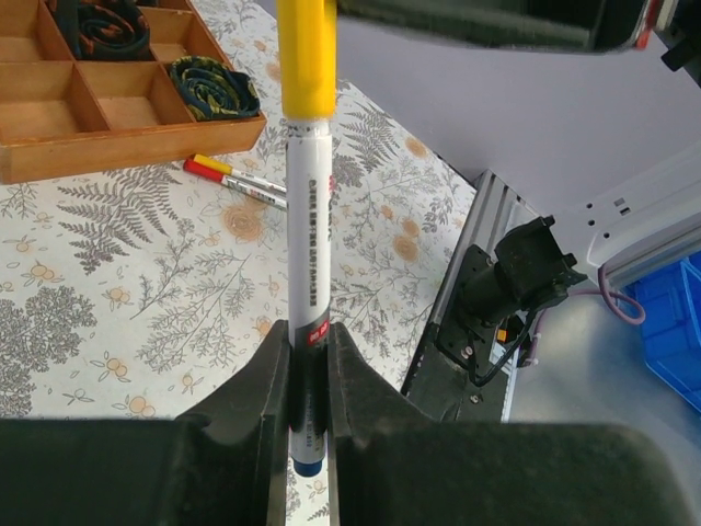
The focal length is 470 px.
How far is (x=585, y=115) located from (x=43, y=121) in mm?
715

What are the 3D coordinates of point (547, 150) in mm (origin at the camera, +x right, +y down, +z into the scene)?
(315, -181, 781)

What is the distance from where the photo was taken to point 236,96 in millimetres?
516

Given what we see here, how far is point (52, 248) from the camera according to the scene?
36.8 cm

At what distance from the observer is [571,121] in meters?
0.740

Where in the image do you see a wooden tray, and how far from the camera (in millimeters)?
(125, 141), 413 millimeters

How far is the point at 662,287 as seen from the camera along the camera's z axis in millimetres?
820

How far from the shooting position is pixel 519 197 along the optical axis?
0.846 metres

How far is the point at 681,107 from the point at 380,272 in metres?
0.493

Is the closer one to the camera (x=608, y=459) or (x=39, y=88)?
(x=608, y=459)

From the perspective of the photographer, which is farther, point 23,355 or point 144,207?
point 144,207

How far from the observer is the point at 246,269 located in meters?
0.464

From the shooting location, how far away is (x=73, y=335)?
0.345m

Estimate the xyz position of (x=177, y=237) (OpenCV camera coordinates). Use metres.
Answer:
(-0.165, -0.025, 0.438)

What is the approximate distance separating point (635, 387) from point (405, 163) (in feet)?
1.587

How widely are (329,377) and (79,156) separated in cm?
39.3

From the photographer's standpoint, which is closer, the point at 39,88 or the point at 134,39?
the point at 39,88

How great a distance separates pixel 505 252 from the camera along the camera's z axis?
0.536 metres
